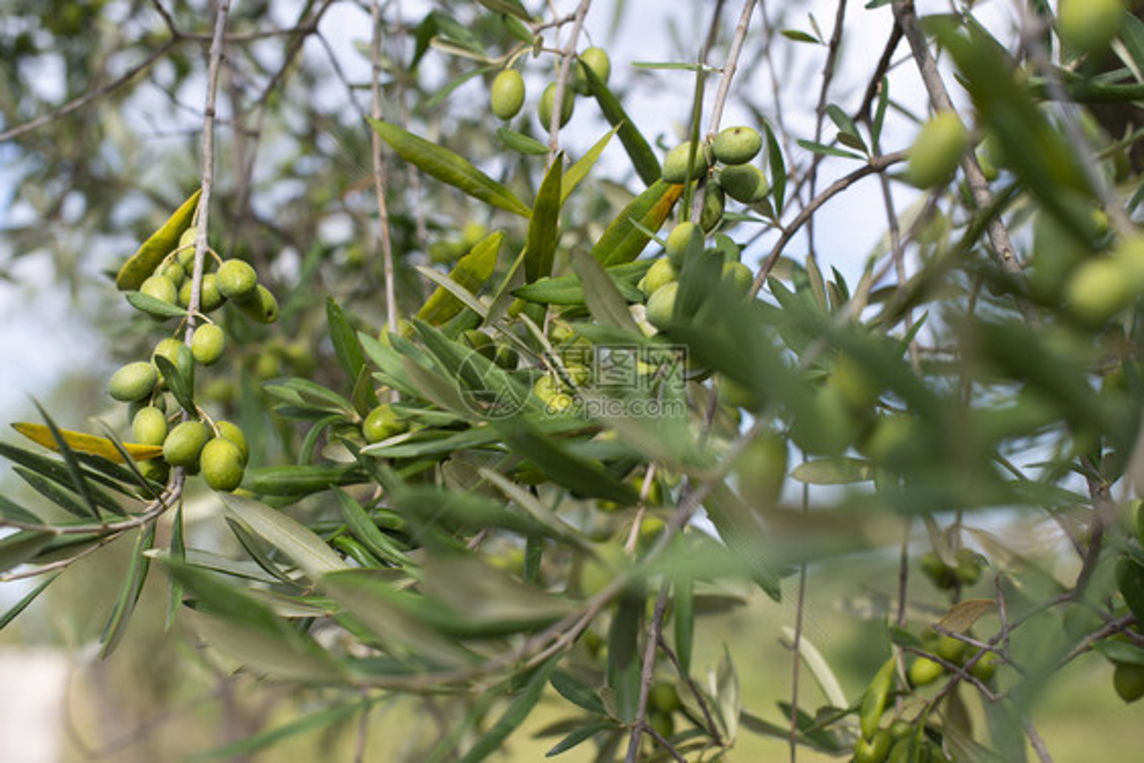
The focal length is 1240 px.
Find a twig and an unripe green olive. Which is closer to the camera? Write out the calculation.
Twig: pixel (817, 204), depth ≈ 42.8 cm
Unripe green olive: pixel (937, 151), depth ≈ 30.6 cm
Compare the depths: 30.6 < 42.8
Closer: unripe green olive
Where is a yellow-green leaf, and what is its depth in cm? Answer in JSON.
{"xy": [448, 167], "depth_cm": 44.9}
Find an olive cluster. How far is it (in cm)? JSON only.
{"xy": [182, 363], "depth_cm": 42.7}
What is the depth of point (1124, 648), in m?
0.440
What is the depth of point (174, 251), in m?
0.476
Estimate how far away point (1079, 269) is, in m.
0.279
